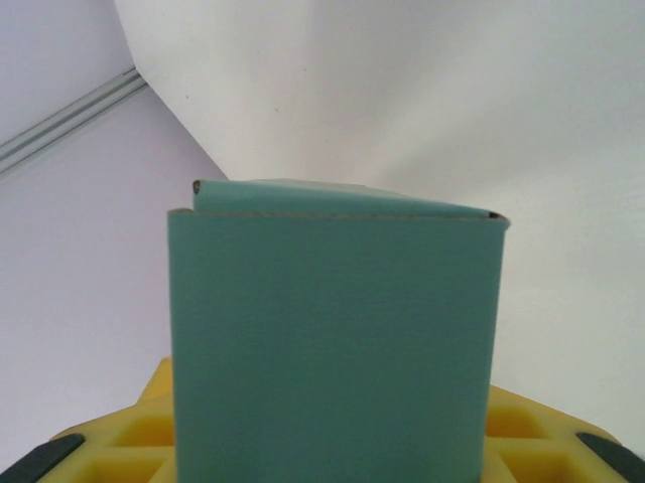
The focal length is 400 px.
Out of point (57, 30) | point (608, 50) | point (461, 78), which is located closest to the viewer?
point (608, 50)

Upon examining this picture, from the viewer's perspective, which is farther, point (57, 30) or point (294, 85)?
point (57, 30)

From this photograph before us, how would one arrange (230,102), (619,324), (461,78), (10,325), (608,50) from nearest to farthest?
1. (608,50)
2. (461,78)
3. (619,324)
4. (230,102)
5. (10,325)

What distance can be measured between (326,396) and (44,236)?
803mm

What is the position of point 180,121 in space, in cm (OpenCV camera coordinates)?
(-26.8, -22.4, 73.1)

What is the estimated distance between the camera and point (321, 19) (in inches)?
9.65

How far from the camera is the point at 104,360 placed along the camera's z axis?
2.212 feet

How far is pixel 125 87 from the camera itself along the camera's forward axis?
28.91 inches

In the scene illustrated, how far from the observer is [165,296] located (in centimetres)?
71.0

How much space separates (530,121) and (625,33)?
5.1 centimetres

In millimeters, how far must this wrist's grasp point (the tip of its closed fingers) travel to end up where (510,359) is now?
318

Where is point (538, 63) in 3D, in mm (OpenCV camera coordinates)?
(88, -73, 161)

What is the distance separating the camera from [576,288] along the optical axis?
0.754 ft

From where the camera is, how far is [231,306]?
0.05 metres

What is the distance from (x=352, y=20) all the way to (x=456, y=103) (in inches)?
3.09

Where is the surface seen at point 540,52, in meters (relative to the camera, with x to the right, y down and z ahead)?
(0.087, -0.076, 0.158)

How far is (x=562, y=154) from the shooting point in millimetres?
180

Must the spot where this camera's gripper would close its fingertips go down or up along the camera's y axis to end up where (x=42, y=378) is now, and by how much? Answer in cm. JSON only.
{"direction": "down", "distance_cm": 19.6}

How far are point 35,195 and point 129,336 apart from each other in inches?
11.91

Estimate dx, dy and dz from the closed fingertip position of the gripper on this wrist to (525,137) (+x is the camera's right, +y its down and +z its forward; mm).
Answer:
(96, -86, 96)

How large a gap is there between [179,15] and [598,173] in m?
0.41

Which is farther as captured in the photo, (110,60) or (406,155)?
(110,60)

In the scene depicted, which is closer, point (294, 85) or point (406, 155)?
point (406, 155)

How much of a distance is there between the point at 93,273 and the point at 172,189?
0.670 ft

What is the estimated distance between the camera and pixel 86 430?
0.214ft

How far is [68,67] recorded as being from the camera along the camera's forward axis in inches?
24.70

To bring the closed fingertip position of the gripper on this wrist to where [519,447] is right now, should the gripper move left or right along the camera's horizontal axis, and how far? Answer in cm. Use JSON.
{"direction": "right", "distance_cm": 2.8}
